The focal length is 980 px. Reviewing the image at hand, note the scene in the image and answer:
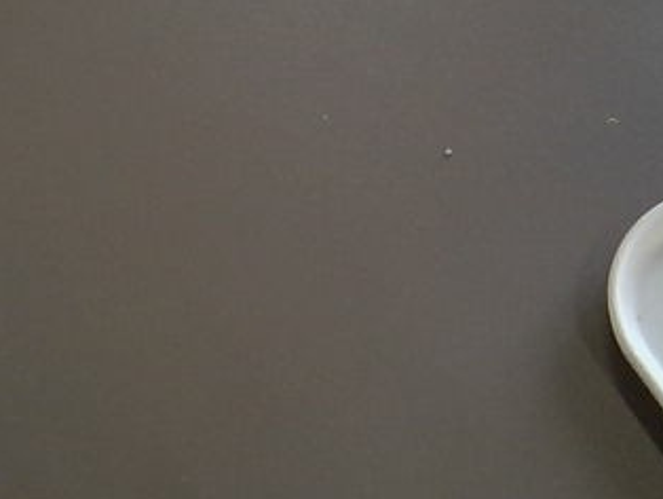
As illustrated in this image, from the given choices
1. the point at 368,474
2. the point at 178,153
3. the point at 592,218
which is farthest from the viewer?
the point at 178,153

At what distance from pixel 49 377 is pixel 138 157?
8.1cm

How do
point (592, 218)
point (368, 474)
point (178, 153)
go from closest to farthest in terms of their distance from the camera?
1. point (368, 474)
2. point (592, 218)
3. point (178, 153)

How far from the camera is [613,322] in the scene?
28.2 cm

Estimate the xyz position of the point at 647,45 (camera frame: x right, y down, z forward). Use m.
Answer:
(0.102, -0.066, 0.327)

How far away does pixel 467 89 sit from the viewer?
0.329 m

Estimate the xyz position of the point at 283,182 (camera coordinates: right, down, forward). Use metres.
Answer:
(-0.016, -0.022, 0.324)

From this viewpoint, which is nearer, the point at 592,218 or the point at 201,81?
the point at 592,218

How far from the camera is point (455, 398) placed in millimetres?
292

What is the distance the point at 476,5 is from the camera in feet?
1.114

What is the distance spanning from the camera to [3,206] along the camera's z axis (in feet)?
1.091

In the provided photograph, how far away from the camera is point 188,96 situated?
1.114ft

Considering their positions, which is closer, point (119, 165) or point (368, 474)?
point (368, 474)

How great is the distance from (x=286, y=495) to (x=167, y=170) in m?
0.117

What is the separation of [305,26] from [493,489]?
169mm

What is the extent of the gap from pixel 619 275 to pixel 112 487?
163mm

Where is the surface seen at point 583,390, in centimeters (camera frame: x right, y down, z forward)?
(7.3, 4.1, 28.9)

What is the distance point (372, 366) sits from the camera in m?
0.298

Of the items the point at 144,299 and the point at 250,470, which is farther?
the point at 144,299

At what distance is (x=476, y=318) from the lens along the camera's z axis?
30.0 centimetres

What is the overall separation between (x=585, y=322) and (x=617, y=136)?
0.206 feet

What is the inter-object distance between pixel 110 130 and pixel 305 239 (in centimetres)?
8.2

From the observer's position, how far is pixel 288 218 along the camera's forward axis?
319mm
